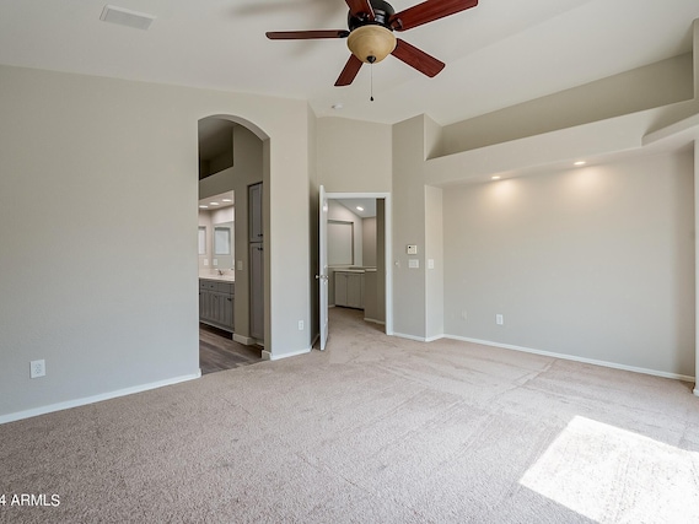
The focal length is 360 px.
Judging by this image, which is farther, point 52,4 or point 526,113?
point 526,113

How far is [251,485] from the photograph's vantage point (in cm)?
187

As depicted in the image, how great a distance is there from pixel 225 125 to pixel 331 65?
91.9 inches

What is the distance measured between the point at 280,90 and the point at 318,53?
88 centimetres

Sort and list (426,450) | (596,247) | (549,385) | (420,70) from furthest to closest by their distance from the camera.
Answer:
(596,247)
(549,385)
(420,70)
(426,450)

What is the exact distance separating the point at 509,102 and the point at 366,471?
429 cm

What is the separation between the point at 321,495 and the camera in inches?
70.0

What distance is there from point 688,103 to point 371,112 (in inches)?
126

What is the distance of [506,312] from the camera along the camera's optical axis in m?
4.47

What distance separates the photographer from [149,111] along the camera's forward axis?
3321 mm

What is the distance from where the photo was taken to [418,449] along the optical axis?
7.07ft

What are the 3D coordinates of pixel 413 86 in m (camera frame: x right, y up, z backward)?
(0.71, 1.95, -3.96)

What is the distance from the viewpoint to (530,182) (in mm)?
4232

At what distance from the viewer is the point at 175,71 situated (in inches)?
127

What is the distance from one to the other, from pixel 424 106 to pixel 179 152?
2911 mm

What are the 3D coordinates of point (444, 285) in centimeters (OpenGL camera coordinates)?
(136, -33, -510)

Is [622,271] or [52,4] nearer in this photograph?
[52,4]

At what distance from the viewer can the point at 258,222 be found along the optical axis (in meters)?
4.72

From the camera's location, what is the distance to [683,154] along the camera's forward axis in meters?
3.23

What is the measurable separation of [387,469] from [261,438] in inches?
34.0

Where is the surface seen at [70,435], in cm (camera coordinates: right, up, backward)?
(-186, -116, -249)

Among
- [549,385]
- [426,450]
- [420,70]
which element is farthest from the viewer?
[549,385]
